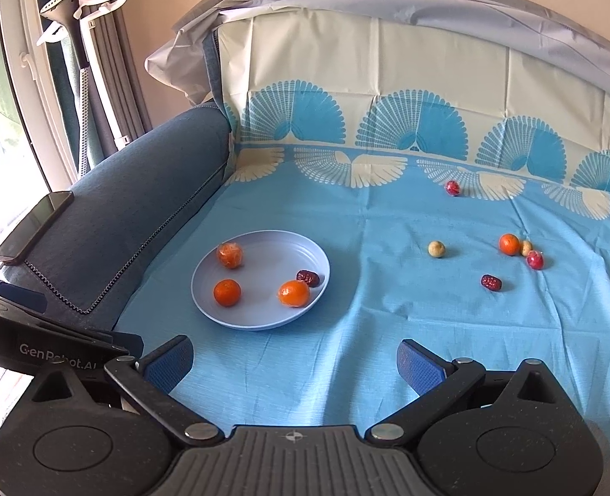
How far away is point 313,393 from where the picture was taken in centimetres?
31.2

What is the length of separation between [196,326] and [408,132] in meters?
0.620

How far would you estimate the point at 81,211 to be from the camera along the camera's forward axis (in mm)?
392

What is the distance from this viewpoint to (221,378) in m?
0.338

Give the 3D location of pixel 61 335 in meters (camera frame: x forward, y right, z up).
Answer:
(0.102, -0.105, -0.036)

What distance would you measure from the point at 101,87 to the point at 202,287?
756 millimetres

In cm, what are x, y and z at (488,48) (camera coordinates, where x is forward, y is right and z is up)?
(53.4, 42.9, 47.1)

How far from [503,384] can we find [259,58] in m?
0.808

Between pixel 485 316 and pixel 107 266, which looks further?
pixel 107 266

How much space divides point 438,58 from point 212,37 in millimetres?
564

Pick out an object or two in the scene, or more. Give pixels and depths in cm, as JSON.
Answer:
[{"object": "curtains", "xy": [117, 68], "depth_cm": 82.9}]

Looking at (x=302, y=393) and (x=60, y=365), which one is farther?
(x=302, y=393)

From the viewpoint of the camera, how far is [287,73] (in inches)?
26.84

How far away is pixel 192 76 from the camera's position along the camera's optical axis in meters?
0.754

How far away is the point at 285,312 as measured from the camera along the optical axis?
0.403 m

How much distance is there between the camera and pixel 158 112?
1039 millimetres

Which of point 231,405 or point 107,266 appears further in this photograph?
point 107,266

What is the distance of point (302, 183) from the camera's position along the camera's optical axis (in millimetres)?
680
